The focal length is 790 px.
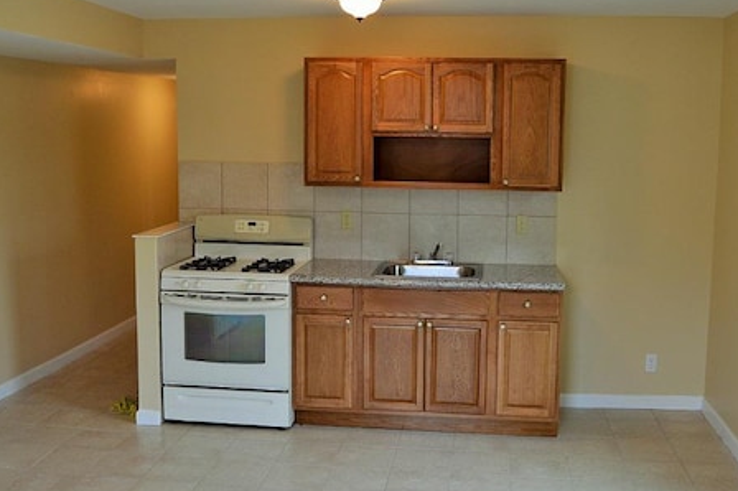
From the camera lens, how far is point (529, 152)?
15.0 feet

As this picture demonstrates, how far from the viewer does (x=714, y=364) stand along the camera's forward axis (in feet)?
15.5

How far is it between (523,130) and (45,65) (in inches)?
129

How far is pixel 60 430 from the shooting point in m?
4.60

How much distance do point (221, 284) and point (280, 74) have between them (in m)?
1.42

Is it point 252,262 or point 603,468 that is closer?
point 603,468

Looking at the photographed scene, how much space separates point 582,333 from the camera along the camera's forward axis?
4.98 metres

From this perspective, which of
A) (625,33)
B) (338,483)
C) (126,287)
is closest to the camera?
(338,483)

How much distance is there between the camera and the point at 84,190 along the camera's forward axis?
5985 millimetres

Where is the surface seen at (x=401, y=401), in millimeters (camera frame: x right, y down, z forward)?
(188, 905, 4594)

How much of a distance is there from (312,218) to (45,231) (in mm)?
1928

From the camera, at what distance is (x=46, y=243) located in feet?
18.2

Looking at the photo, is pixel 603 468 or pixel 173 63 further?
pixel 173 63

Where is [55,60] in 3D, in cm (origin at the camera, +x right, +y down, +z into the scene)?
(-205, -122, 517)

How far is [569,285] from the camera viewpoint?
4.94 metres

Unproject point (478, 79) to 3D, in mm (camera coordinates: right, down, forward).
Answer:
(641, -968, 4550)

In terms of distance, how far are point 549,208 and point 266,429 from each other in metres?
2.18

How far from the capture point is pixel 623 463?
4.17 m

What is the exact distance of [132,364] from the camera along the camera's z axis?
5854 millimetres

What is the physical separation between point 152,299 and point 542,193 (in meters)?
2.46

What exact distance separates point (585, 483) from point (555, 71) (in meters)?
2.26

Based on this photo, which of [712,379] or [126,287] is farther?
[126,287]

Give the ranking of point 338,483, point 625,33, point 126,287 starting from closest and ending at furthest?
point 338,483, point 625,33, point 126,287
